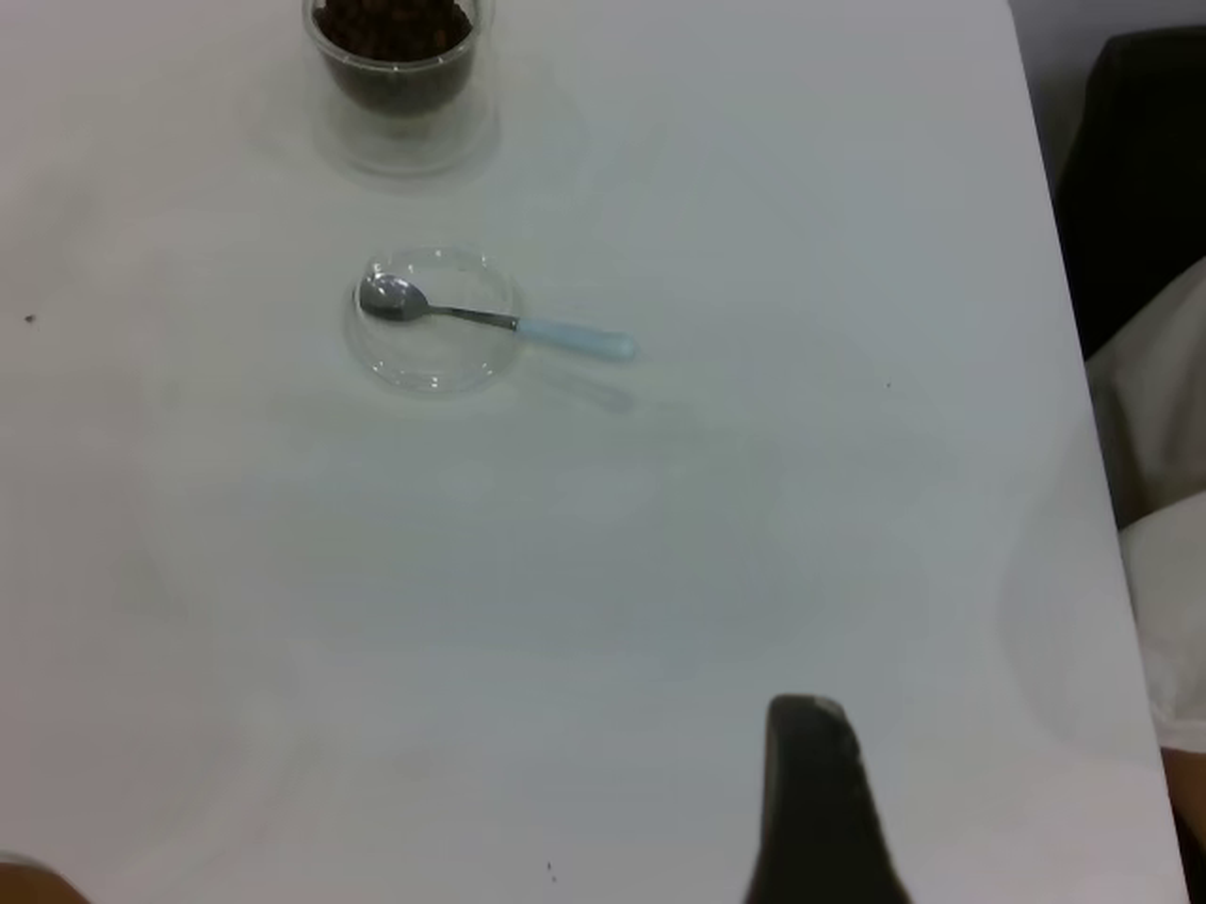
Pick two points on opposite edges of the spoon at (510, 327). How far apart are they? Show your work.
True size: about 13.5 cm
Edges: (359, 290), (630, 358)
Apparent size = sqrt((630 - 359)^2 + (358 - 290)^2) = 279 px
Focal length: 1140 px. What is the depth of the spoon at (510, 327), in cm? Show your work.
Distance = focal length * true size / apparent size = 1140 * 13.5 / 279 = 55.2 cm
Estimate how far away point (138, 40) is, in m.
0.64
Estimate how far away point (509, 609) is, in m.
0.49
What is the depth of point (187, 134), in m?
0.61
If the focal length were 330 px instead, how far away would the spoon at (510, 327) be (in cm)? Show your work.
Distance = focal length * true size / apparent size = 330 * 13.5 / 279 = 16.0 cm
